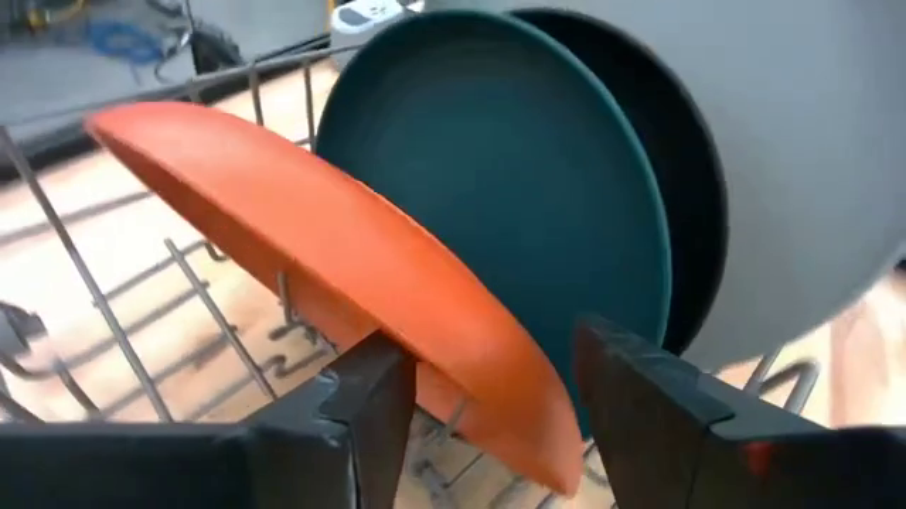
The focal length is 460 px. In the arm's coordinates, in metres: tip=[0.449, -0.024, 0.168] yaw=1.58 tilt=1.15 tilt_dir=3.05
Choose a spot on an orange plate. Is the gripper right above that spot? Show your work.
Orange plate: at (290, 217)
Going straight down, the gripper lands at: (499, 338)
Offset right in the picture ≈ -0.049 m
Offset up in the picture ≈ 0.006 m
Picture right, in the arm's axes = (cos(yaw), sin(yaw)) = (cos(1.58), sin(1.58)) = (-0.009, 1.000)
Picture up, in the arm's axes = (-sin(yaw), cos(yaw)) = (-1.000, -0.009)
Move = offset right × picture right + offset up × picture up = -0.049 × (-0.009, 1.000) + 0.006 × (-1.000, -0.009) = (-0.006, -0.049) m
New position = tip + move = (0.449, -0.024) + (-0.006, -0.049) = (0.443, -0.073) m
Distance to move = √((-0.006)² + (-0.049)²) = 0.049 m
Lined up (within 0.02 m)? 0.049 ≥ 0.02, so no
